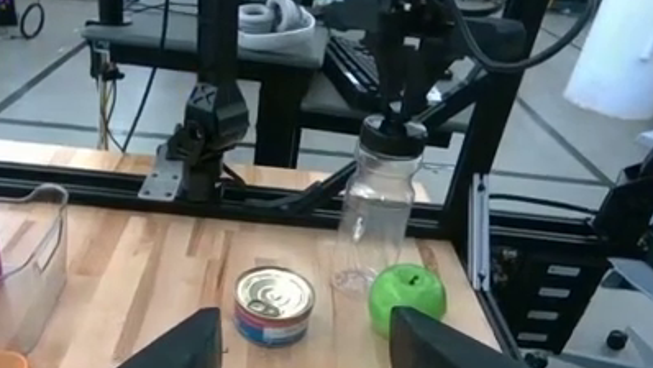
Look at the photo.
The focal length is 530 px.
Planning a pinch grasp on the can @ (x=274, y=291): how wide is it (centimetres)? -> 8 cm.
